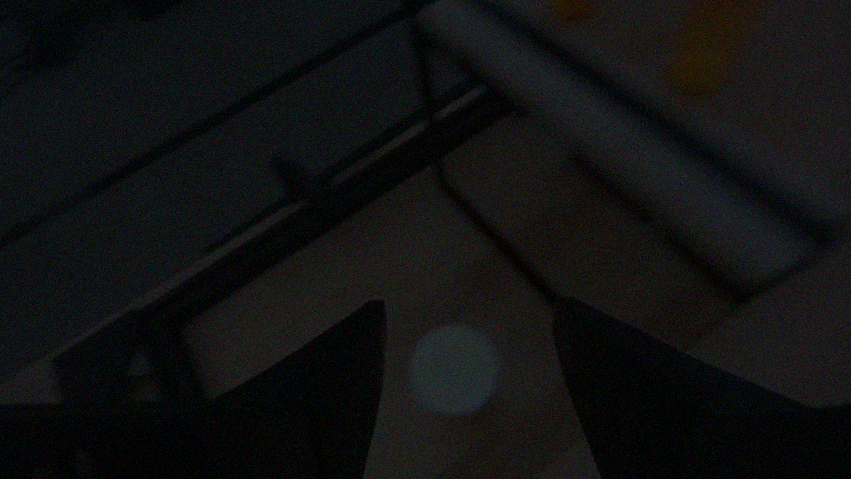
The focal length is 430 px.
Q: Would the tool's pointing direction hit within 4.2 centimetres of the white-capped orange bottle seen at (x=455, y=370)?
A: no
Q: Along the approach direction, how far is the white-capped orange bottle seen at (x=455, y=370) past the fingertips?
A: That'd be 8.5 centimetres.
